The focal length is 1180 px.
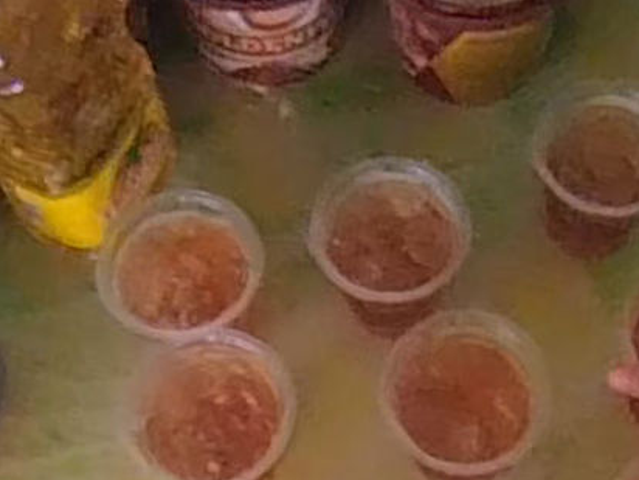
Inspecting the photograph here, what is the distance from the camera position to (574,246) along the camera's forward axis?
751mm

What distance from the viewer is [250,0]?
2.443 feet

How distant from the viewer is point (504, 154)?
815 millimetres

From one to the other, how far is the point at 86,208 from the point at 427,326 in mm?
221

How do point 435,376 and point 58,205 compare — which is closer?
point 435,376

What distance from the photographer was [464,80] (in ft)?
2.52

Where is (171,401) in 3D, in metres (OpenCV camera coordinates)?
(-0.078, 0.086, 0.638)

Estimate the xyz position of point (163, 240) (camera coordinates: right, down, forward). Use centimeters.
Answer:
(-9.0, 0.0, 69.5)

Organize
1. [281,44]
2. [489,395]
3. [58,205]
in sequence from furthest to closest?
[281,44]
[58,205]
[489,395]

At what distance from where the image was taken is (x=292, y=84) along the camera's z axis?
0.83m

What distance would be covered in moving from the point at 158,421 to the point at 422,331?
5.87 inches

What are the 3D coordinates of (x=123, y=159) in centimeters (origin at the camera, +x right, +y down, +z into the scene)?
(-11.7, -4.8, 71.7)

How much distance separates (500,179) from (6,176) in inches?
12.66

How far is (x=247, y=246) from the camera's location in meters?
0.67

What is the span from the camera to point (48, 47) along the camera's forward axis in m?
0.62

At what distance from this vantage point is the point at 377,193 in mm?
689

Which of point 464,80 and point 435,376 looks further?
point 464,80

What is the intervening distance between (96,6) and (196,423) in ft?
0.76

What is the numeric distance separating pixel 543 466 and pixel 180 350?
214mm

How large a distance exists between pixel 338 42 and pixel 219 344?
29.5cm

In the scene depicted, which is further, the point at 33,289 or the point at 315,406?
the point at 33,289

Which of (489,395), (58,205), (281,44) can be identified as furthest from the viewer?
(281,44)

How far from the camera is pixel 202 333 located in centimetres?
64.7
